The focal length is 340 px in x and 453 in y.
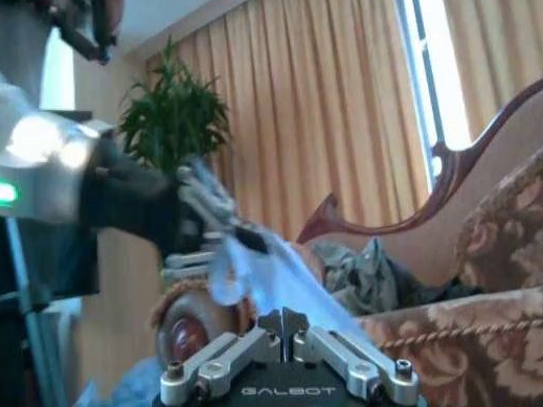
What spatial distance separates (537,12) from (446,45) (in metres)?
0.492

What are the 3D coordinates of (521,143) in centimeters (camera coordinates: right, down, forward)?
(114.9, -20.4, 160.3)

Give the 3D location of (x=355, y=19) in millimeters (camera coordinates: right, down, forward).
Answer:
(615, -1016, 2551)

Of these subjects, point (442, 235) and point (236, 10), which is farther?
point (236, 10)

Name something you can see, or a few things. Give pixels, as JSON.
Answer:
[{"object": "bag", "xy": [272, 263]}]

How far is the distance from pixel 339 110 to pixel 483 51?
0.946 meters

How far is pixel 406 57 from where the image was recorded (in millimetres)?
2392

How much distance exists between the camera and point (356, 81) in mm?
2532

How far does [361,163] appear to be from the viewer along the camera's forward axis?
2.520 metres

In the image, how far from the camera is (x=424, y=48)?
8.071ft

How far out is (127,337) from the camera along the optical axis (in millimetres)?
2591

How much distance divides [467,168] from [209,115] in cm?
156.0

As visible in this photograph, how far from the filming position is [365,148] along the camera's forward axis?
250.6 centimetres

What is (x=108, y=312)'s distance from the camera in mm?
2484

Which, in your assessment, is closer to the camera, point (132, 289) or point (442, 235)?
point (442, 235)

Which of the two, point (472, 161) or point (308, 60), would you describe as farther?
point (308, 60)

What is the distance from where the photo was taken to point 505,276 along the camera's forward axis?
122.9cm

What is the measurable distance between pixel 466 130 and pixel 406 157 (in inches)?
14.93
